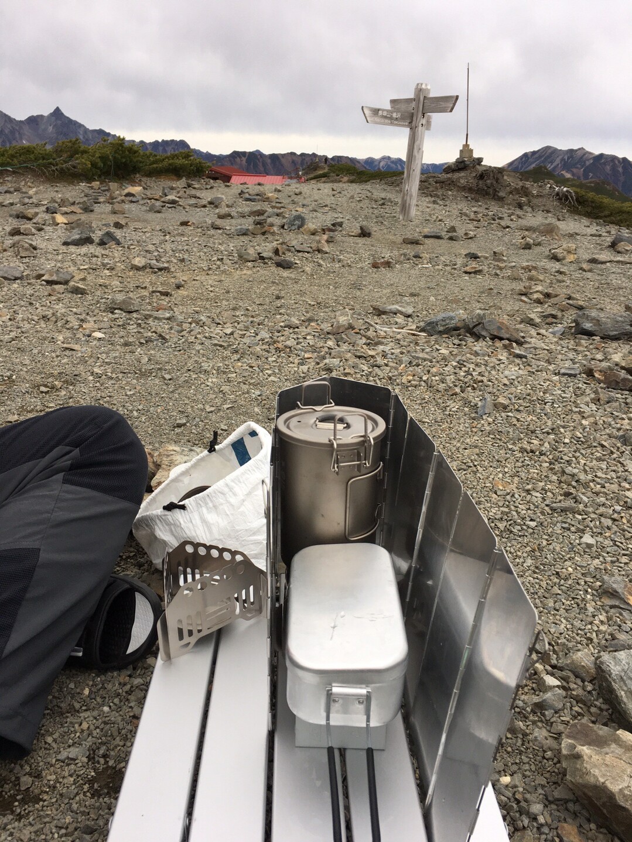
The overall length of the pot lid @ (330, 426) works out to 10 centimetres.
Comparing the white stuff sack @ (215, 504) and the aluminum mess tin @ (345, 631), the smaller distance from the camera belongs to the aluminum mess tin.
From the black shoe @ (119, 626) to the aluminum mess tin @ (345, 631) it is 30 centimetres.
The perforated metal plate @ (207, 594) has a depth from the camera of 73 centimetres.
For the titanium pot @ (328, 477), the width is 10 centimetres.
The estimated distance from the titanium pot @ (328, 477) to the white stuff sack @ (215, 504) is 21 centimetres.
